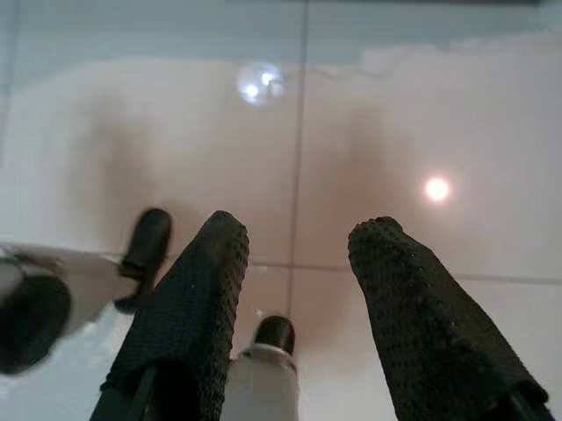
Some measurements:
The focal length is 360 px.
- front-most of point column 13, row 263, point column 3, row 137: Point column 13, row 263.
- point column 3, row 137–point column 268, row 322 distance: 66.5 cm.
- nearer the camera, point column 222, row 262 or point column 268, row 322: Point column 222, row 262.
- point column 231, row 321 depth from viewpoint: 7.5 cm.
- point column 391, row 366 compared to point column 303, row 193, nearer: Point column 391, row 366.
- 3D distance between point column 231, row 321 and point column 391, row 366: 3.7 cm.
